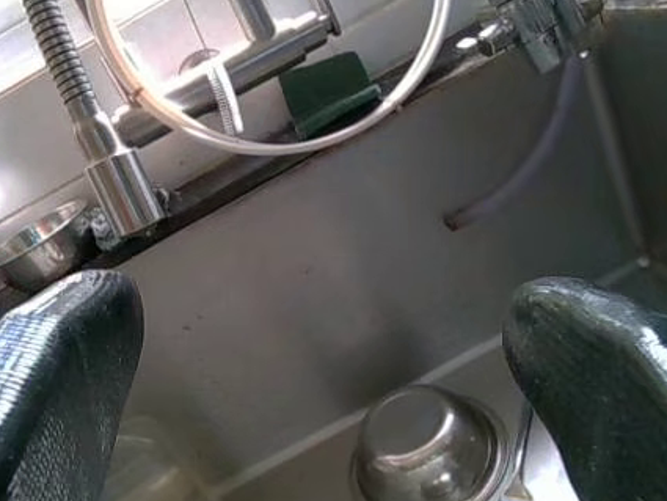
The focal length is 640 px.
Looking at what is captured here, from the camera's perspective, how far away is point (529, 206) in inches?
19.56

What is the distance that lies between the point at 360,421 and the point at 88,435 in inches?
18.49

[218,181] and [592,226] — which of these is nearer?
[218,181]

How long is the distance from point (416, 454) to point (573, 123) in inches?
10.46

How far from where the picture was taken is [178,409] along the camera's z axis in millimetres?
487

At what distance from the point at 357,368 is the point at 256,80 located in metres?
0.238

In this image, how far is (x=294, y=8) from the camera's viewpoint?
0.437 meters

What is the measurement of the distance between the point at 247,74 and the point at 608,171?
284 mm

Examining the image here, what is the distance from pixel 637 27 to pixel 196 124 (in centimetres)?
27.9

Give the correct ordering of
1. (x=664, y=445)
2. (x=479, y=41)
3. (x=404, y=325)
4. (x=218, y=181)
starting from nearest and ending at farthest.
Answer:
(x=664, y=445) < (x=479, y=41) < (x=218, y=181) < (x=404, y=325)

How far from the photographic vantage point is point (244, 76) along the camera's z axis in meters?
0.428

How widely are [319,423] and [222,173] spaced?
0.222 meters

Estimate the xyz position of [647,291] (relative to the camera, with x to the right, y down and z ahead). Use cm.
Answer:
(24.4, 3.2, 51.3)

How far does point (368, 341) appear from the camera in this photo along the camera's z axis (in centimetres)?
50.9

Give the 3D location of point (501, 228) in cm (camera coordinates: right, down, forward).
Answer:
(12.8, -1.7, 49.9)

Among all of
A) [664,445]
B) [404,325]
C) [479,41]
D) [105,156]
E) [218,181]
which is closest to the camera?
[664,445]

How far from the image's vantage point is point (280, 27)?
0.431 meters

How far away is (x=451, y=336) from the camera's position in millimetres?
526

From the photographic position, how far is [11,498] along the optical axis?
0.056 m

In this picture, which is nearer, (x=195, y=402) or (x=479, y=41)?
(x=479, y=41)

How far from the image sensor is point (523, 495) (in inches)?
16.43

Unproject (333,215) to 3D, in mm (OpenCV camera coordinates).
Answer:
(-1, -25, 463)

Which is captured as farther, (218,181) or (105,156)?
(218,181)
